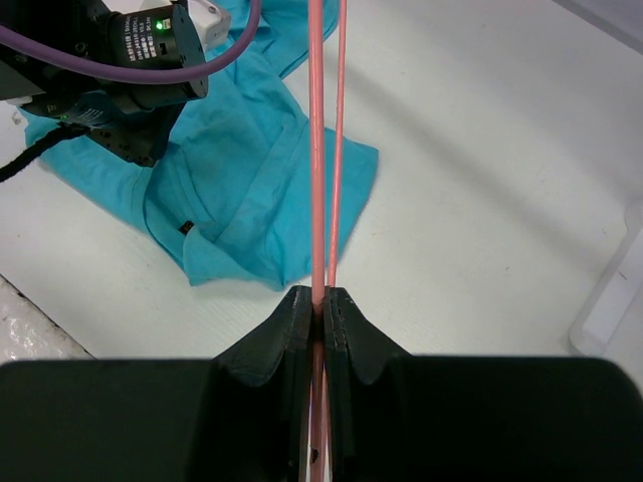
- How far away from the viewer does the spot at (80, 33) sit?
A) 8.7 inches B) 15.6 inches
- A) 8.7 inches
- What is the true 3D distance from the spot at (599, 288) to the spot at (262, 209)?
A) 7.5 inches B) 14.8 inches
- B) 14.8 inches
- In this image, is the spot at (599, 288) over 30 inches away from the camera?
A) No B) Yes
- A) No
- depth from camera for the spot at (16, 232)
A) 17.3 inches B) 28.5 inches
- A) 17.3 inches
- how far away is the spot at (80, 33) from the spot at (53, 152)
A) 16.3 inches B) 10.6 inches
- B) 10.6 inches
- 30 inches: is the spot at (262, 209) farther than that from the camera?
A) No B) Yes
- A) No
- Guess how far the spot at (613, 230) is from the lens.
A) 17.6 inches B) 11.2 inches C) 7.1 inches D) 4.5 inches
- A) 17.6 inches
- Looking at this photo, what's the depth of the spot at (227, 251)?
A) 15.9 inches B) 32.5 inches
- A) 15.9 inches
